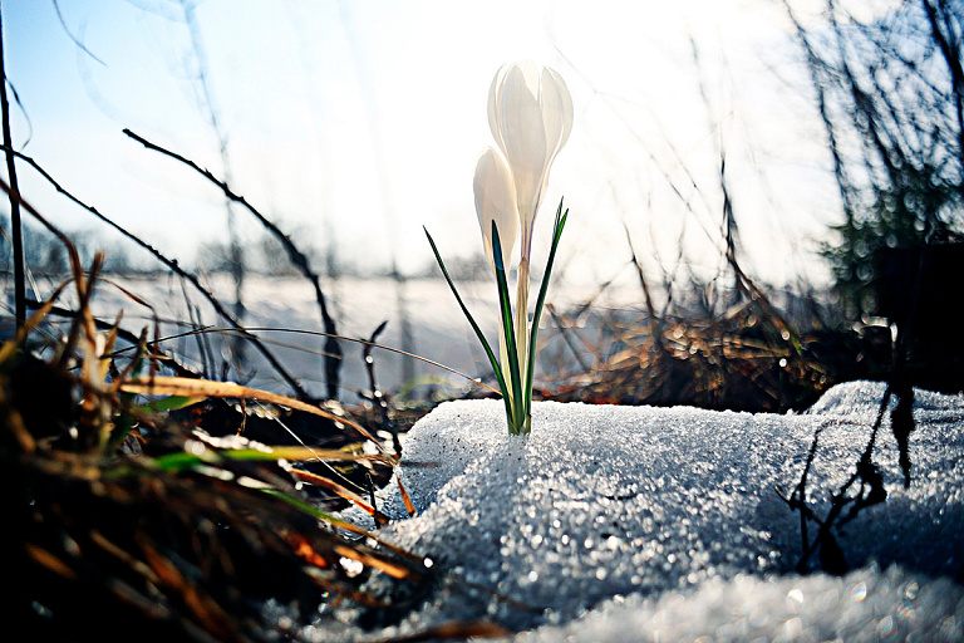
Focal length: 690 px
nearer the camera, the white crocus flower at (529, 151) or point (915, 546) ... Point (915, 546).
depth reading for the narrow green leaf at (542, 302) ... 8.1 inches.
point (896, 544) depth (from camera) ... 5.9 inches.
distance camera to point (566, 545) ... 5.5 inches.
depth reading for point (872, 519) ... 6.1 inches.
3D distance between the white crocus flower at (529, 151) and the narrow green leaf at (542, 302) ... 1.7 inches.
